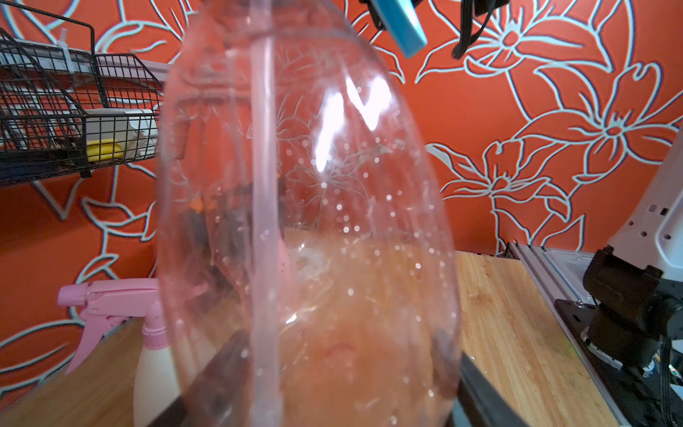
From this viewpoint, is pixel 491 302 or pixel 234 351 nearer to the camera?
pixel 234 351

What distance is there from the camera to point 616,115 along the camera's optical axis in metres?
0.50

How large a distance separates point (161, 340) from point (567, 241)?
0.83 m

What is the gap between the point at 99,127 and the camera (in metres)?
0.25

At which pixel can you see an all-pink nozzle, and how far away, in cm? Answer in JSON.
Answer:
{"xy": [104, 299], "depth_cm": 18.6}

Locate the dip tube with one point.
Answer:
(262, 185)

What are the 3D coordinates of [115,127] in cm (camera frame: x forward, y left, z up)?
(26.4, 25.5, 8.2)

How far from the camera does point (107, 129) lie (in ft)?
0.86

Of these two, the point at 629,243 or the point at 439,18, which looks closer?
the point at 629,243

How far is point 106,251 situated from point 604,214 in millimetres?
1032

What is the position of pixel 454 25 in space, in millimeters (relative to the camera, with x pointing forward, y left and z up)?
(533, -243, 378)

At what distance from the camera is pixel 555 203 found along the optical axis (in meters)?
0.59

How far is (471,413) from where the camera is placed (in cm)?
6.6

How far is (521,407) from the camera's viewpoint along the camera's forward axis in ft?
0.95

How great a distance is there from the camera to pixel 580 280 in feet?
1.65

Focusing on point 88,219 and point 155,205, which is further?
point 155,205

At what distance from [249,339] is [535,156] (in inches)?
27.63

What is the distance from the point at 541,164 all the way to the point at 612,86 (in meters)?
0.18

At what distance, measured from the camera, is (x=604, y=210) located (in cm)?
56.0
